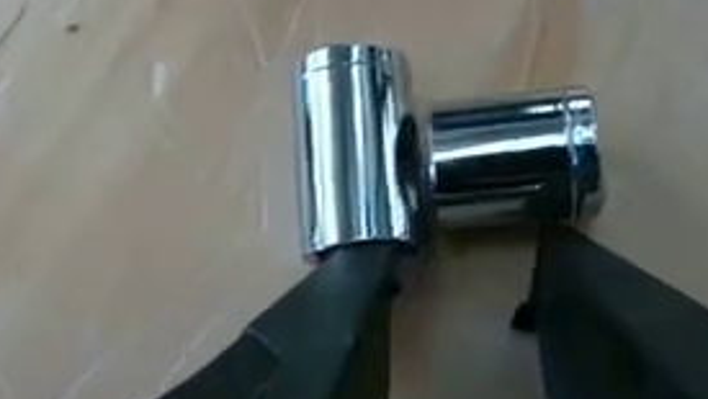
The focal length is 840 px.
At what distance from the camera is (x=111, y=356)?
4.50 inches

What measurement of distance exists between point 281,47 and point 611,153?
0.158 ft

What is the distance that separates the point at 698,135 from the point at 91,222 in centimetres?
8.3

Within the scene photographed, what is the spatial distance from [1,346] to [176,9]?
0.053m

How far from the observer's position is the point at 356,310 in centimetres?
8.0

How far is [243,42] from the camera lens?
0.121m

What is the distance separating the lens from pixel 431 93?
11.2 cm

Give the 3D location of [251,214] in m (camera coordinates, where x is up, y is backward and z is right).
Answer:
(-0.002, -0.114, -0.014)

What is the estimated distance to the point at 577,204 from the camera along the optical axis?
97 millimetres

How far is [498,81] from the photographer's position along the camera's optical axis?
0.362 ft

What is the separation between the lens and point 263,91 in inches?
4.66

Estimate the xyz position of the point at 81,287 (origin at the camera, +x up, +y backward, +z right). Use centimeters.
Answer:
(-1.2, -11.8, -3.7)

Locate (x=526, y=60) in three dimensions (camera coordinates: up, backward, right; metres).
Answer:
(0.019, -0.110, 0.023)

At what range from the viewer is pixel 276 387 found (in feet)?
0.216

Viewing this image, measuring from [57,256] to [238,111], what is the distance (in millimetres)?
32

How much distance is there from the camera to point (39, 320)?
0.118 metres

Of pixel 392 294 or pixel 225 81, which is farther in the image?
pixel 225 81

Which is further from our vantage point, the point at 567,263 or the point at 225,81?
the point at 225,81

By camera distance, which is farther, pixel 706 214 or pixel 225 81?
pixel 225 81

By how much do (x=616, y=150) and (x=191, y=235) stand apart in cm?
5.7
